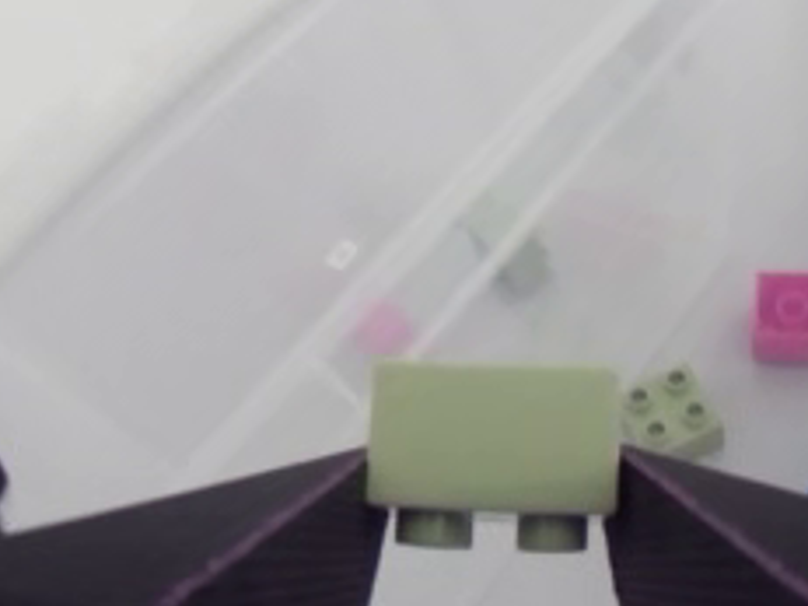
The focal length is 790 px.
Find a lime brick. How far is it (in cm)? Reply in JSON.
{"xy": [494, 432], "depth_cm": 9.7}
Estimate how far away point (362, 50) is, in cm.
34.1
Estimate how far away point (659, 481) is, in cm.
8.1
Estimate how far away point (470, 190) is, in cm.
16.1
